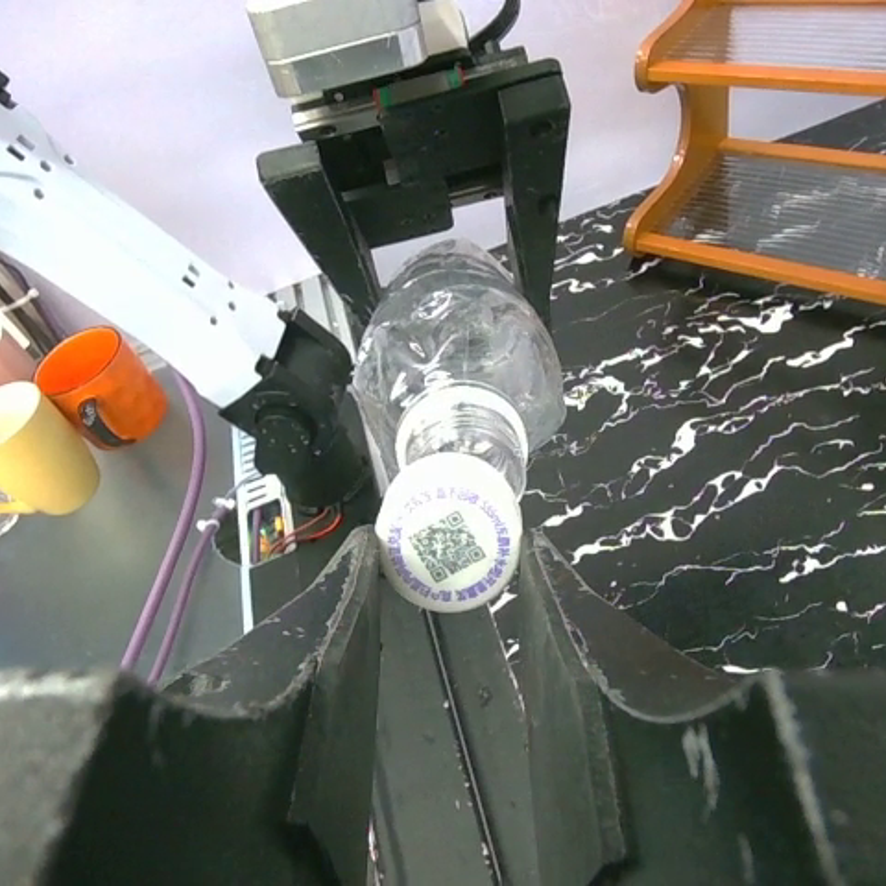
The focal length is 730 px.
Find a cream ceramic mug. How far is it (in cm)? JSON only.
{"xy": [13, 438], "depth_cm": 57.1}
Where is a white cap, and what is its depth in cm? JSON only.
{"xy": [447, 525], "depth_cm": 13.8}
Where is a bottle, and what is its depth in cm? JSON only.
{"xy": [456, 383], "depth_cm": 17.5}
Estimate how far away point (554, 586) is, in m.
0.110
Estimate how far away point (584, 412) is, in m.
0.570
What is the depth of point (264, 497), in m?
0.601
